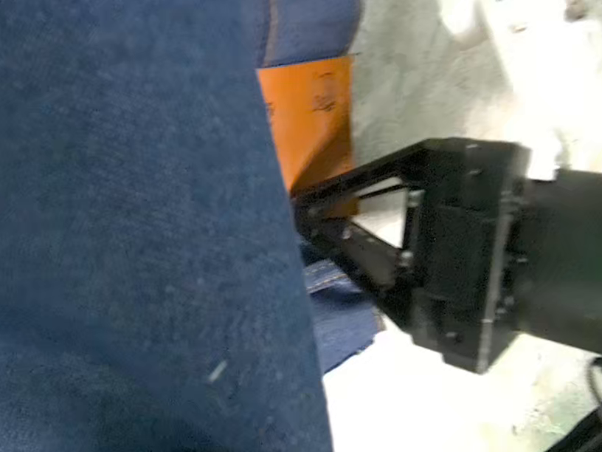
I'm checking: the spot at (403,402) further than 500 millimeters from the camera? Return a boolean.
False
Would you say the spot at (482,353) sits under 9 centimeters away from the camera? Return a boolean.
False
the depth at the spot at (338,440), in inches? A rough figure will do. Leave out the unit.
11
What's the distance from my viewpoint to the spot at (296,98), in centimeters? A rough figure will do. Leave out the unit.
21
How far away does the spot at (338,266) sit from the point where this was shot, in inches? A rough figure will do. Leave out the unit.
8
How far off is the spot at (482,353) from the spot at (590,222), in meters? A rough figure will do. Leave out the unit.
0.05
